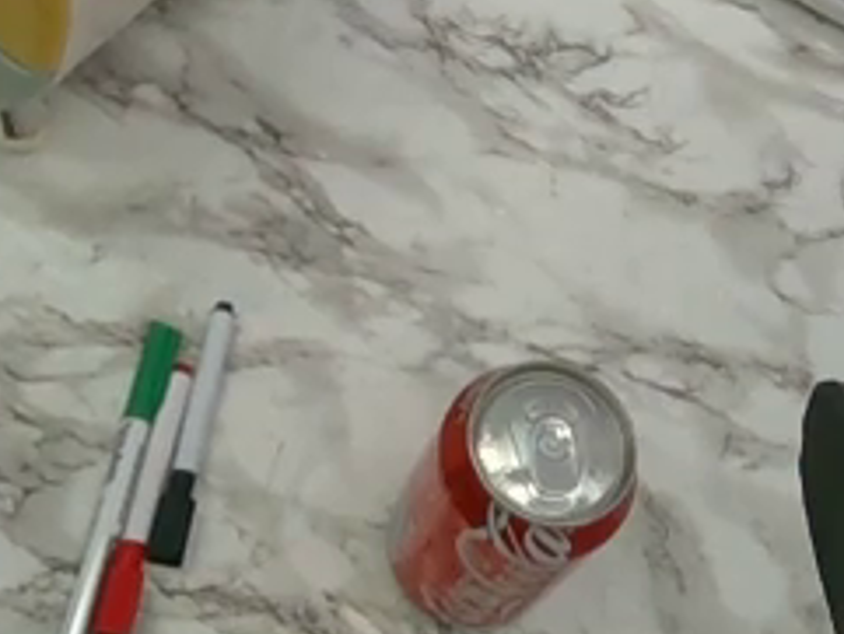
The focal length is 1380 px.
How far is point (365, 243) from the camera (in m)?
0.574
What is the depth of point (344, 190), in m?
0.584
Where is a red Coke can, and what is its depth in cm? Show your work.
Location: (527, 478)
Opposite edges: (440, 424), (578, 563)
Apparent size = sqrt((578 - 440)**2 + (563 - 424)**2) = 196 px
Real size ~ 6.0 cm
Distance = focal length * real size / apparent size = 1380 * 6.0 / 196 = 42.2 cm
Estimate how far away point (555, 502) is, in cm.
41.4
